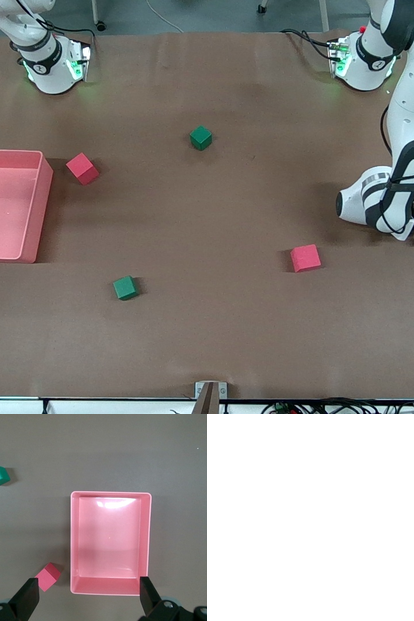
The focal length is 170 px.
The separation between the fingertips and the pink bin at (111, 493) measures 37.2 centimetres.
